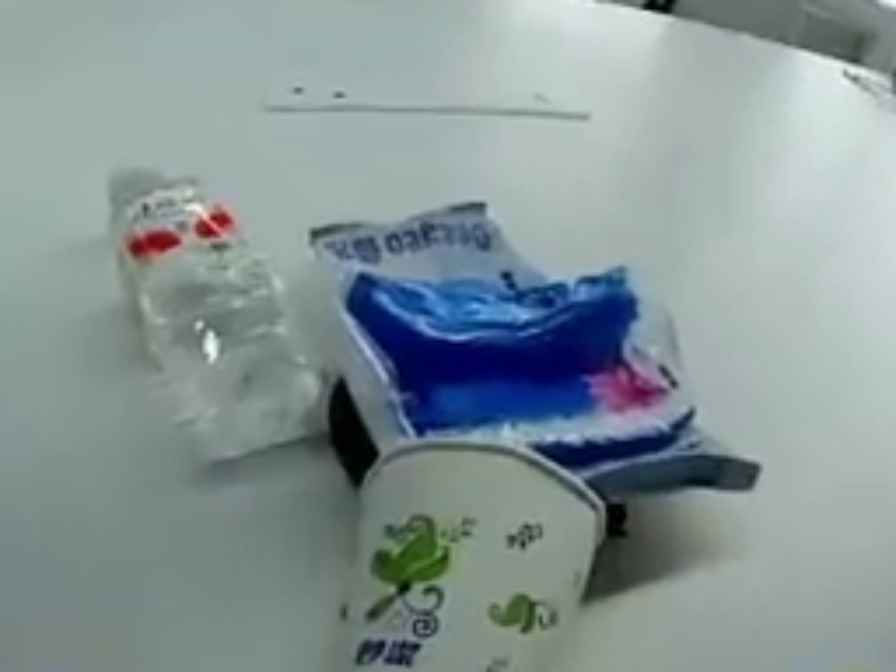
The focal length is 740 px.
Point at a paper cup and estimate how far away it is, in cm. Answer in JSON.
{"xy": [453, 603], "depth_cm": 17.3}
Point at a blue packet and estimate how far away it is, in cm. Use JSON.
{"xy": [509, 348], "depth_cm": 26.6}
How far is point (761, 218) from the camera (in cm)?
54.7
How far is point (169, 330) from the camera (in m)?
0.265
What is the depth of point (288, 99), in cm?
54.6
